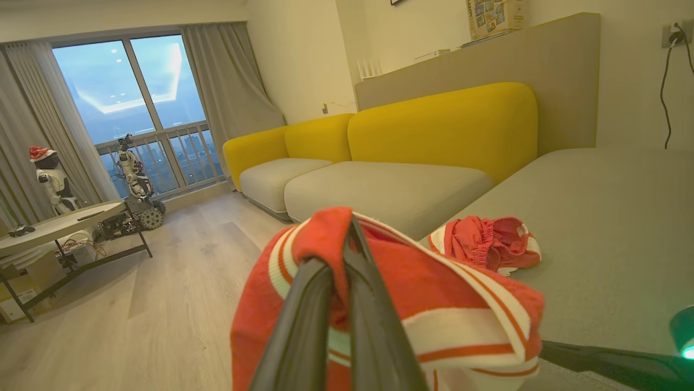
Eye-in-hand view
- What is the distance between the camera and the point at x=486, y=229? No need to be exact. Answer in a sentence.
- From the look of it, the point at x=486, y=229 is 0.5 m from the camera.
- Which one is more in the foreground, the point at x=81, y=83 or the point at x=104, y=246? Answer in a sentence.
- Weighing the point at x=81, y=83 against the point at x=104, y=246 for camera distance, the nearer is the point at x=104, y=246.
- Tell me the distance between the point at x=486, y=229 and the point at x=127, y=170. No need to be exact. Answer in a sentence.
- A string stretched from the point at x=486, y=229 to the point at x=127, y=170 would measure 3.3 m.
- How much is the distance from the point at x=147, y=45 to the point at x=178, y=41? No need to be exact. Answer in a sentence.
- As the crow flies, the point at x=147, y=45 to the point at x=178, y=41 is 0.4 m.
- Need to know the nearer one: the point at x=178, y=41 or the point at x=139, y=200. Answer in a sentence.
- Looking at the point at x=178, y=41 and the point at x=139, y=200, what sits nearer the lens is the point at x=139, y=200.
